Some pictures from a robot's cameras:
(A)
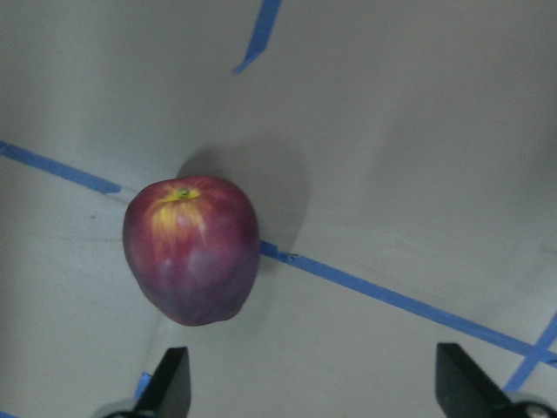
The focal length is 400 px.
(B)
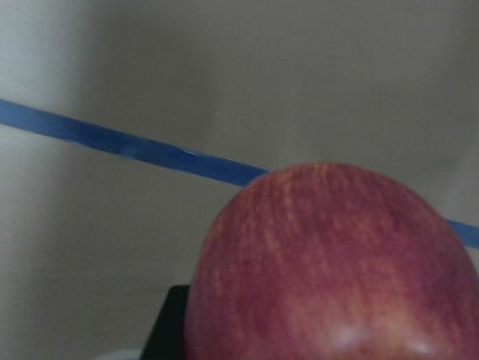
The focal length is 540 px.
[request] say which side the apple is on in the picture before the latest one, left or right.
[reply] Left.
